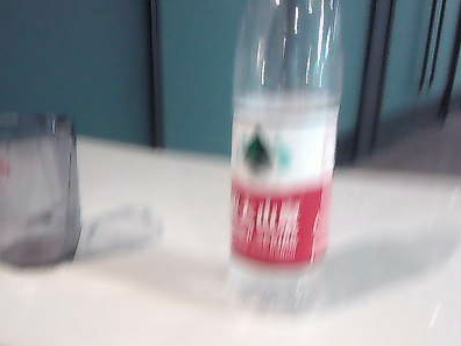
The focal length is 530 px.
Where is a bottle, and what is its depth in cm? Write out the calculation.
Location: (290, 62)
Edge pixels: (232, 133), (334, 139)
Apparent size = √((334 - 232)² + (139 - 133)²) = 102 px
Real size ≈ 5.9 cm
Depth = focal length · real size / apparent size = 530 · 5.9 / 102 = 30.7 cm
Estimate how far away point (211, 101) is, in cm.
232.9
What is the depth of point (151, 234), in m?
0.47
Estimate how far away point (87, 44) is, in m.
1.76
